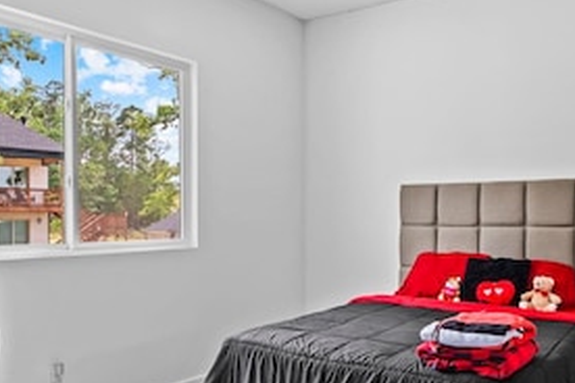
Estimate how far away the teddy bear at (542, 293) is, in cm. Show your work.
Edges: (518, 301), (562, 301)
Real size ≈ 24.6 cm
Apparent size = 562 - 518 = 44 px
Focal length ≈ 610 px
Depth = focal length * real size / apparent size = 610 * 24.6 / 44 = 341.0 cm
